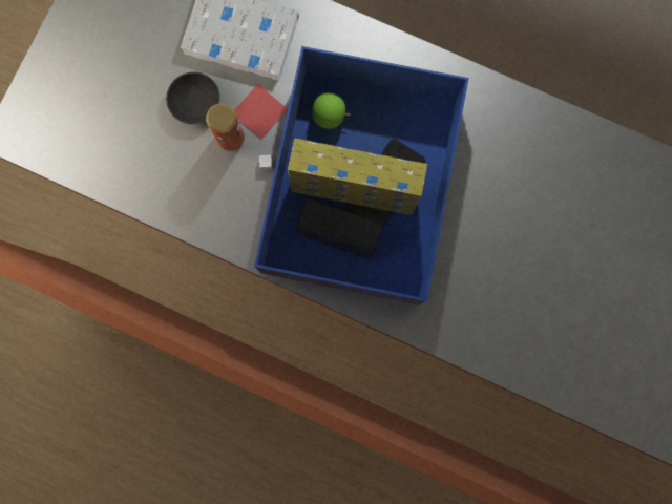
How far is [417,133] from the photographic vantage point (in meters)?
1.505

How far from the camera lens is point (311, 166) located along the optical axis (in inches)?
52.69

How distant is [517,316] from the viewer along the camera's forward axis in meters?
1.468

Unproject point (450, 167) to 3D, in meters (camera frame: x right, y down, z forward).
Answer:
(0.199, -0.146, 1.378)

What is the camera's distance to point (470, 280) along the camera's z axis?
1.475 meters

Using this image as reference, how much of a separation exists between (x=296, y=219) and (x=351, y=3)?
1.066 metres

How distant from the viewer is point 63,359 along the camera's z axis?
2.286 metres

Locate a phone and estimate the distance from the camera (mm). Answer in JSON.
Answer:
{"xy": [338, 228], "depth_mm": 1458}

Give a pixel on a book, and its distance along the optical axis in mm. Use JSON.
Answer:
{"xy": [242, 35], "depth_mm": 1496}

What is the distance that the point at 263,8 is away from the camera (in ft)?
4.930

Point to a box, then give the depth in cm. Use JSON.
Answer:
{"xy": [356, 176], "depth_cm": 133.6}

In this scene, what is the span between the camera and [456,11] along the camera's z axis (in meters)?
2.077

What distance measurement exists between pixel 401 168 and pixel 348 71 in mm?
252

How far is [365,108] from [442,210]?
27.6 centimetres

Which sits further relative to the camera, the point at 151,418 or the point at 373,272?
the point at 151,418

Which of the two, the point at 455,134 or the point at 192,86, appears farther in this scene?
the point at 192,86

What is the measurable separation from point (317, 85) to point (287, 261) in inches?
13.50

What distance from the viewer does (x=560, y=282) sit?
4.841 feet

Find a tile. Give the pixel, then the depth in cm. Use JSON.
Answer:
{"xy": [259, 111], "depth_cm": 151.0}

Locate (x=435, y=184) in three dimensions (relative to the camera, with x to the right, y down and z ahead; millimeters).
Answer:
(186, -127, 1494)

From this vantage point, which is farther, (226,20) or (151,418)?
(151,418)
